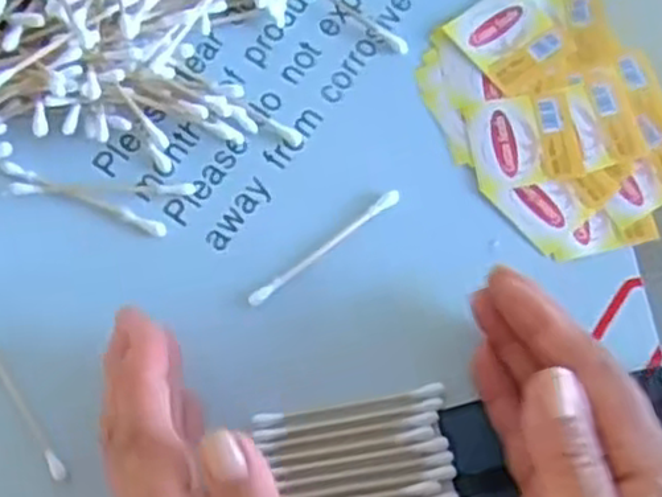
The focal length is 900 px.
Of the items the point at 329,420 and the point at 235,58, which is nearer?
the point at 329,420

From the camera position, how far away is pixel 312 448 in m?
0.335

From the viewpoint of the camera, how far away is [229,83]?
1.232 feet

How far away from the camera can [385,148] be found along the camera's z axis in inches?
14.65

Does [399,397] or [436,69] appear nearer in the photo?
[399,397]

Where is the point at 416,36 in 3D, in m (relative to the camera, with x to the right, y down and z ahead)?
(0.037, -0.091, 0.387)

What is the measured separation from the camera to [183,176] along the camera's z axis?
0.370 meters

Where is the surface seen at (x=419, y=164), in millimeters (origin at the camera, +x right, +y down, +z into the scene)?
(36, -34, 370)

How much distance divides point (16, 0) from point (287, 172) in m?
0.130

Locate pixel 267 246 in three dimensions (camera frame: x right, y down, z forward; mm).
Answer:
(-25, -1, 361)

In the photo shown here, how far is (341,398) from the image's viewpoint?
34.0 cm

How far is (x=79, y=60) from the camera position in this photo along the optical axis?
1.157 ft

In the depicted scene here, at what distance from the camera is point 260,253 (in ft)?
1.178

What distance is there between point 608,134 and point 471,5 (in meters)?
0.082

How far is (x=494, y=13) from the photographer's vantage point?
390mm

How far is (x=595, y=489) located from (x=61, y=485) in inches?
7.52

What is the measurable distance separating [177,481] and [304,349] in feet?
0.291

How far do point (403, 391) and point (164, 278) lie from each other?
0.340ft

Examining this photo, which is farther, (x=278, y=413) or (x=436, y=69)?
(x=436, y=69)

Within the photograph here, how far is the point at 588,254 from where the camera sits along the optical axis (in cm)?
36.0

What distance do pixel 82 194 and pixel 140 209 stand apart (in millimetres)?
24
